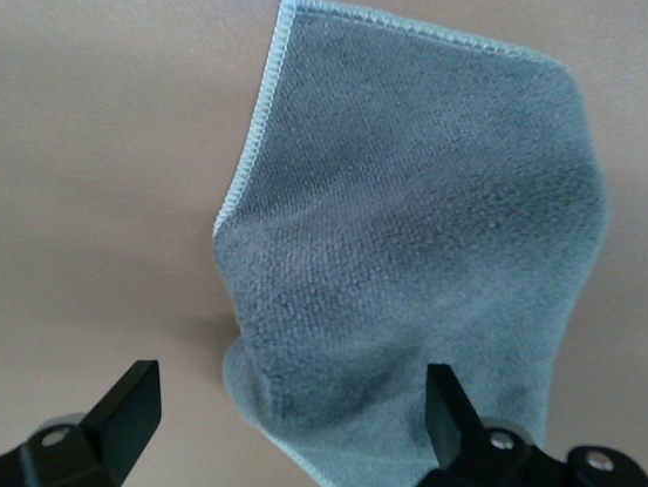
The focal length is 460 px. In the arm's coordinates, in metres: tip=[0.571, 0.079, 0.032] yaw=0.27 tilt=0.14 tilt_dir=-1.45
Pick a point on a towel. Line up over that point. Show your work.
Towel: pixel (411, 220)
Going straight down, the gripper lands at: (297, 372)
Gap right in the picture ≈ 0.041 m
Gap up in the picture ≈ 0.053 m
Picture right, in the arm's axes = (cos(yaw), sin(yaw)) = (cos(0.27), sin(0.27)) = (0.964, 0.267)
Picture up, in the arm's axes = (-sin(yaw), cos(yaw)) = (-0.267, 0.964)
Move = gap right · picture right + gap up · picture up = 0.041 · (0.964, 0.267) + 0.053 · (-0.267, 0.964) = (0.025, 0.062) m
New position = tip + move = (0.571, 0.079) + (0.025, 0.062) = (0.596, 0.141) m
Length of the move = √(0.025² + 0.062²) = 0.067 m
Lined up before the move (within 0.02 m)? 0.067 ≥ 0.02, so no
